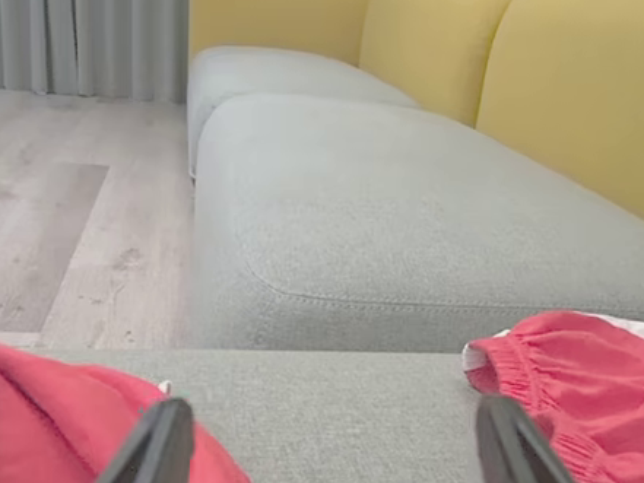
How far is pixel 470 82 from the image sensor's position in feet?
5.590

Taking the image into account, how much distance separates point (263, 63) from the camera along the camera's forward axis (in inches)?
86.89

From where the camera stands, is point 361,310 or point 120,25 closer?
point 361,310

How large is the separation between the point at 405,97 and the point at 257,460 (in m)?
1.767

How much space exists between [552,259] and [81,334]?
80.0 centimetres

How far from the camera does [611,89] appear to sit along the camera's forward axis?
114.9 cm

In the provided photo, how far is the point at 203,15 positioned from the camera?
9.547 ft

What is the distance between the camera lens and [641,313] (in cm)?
65.1

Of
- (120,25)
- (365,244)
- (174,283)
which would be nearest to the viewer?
(365,244)

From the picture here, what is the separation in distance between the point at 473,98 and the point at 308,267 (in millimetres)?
1179

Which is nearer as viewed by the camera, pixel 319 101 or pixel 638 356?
pixel 638 356

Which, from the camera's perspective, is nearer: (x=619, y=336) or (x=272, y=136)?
(x=619, y=336)

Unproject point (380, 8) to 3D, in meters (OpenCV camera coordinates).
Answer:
(0.200, -0.774, 2.559)

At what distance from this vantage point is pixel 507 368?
0.329 metres

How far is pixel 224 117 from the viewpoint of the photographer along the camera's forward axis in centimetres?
137.7

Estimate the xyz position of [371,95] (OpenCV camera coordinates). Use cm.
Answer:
(12.2, -34.6, 181.1)

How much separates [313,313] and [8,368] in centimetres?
38.1

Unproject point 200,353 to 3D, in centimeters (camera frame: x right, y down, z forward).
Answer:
(-6.7, 6.3, 39.4)

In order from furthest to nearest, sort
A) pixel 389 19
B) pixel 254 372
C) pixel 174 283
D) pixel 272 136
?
1. pixel 389 19
2. pixel 174 283
3. pixel 272 136
4. pixel 254 372

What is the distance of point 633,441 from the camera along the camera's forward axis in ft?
0.874

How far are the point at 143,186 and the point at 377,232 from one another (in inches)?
60.03

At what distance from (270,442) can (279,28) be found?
2.689m

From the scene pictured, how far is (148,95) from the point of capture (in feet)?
11.707
